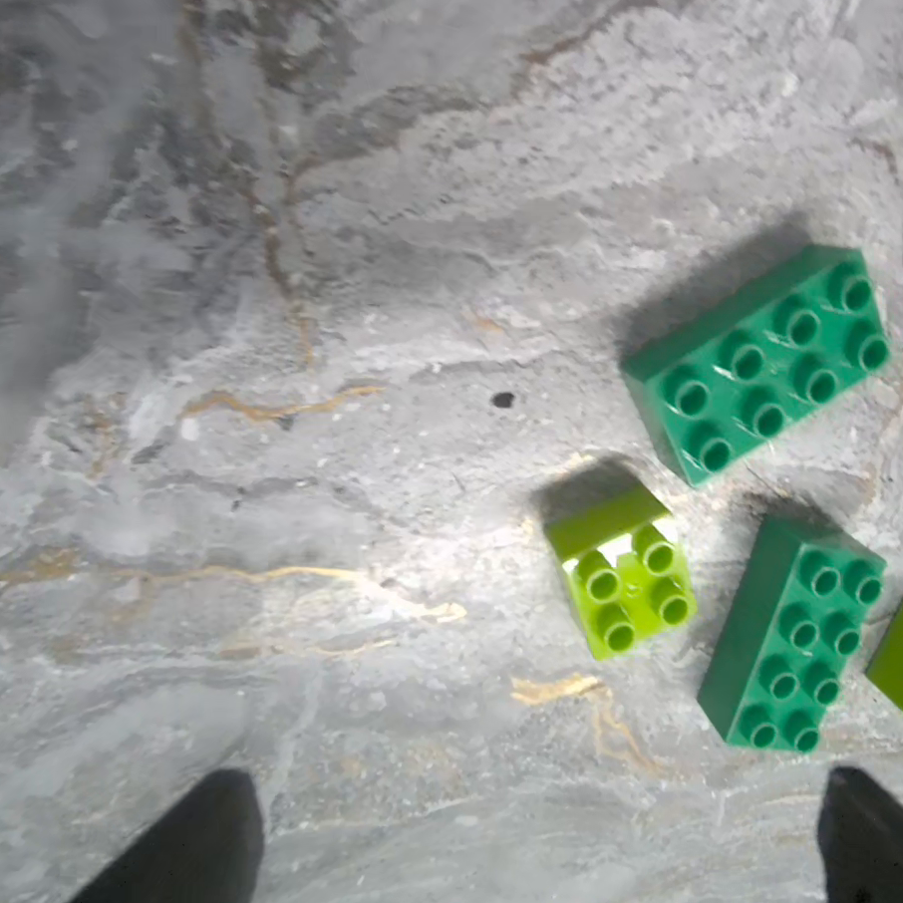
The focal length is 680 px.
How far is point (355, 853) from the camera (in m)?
0.198
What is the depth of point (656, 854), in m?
0.229
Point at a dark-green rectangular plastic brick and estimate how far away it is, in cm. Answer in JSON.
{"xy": [731, 378], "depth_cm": 16.1}
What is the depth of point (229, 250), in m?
0.145
